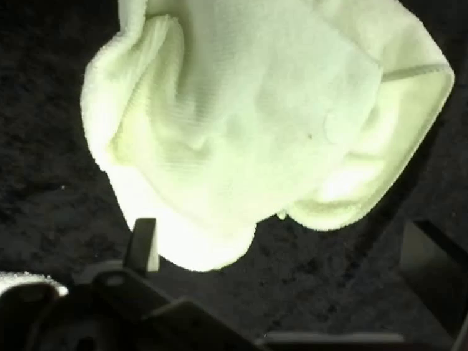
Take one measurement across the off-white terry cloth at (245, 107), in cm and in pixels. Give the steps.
Real size ≈ 19.8 cm
Edges: (81, 107), (441, 107)
Size in the image = 441 - 81 = 360 px
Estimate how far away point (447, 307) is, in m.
0.13
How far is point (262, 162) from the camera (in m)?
0.24
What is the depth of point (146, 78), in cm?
22.2
